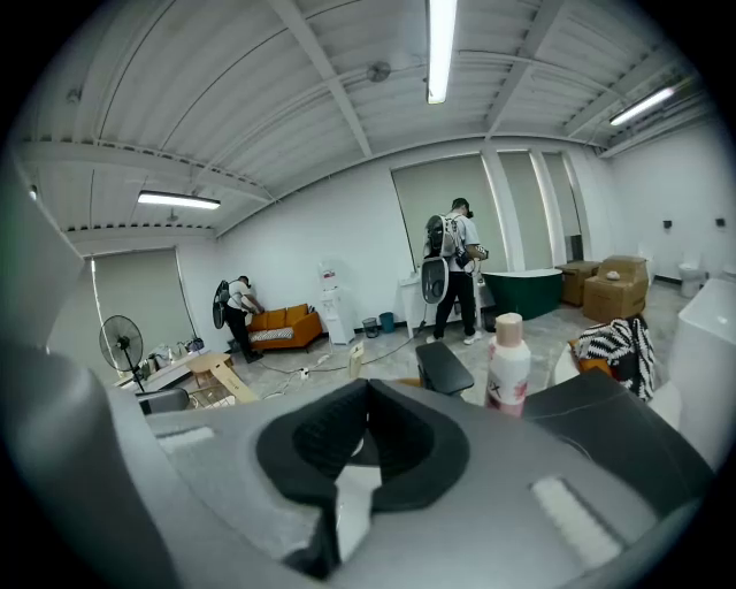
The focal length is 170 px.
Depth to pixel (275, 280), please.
Approx. 3.14m.
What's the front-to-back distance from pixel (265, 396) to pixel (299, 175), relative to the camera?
Approx. 0.90m.
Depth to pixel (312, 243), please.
Approx. 2.86m.
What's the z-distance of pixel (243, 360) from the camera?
Approx. 2.62m.
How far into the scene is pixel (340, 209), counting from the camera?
Approx. 2.66m.
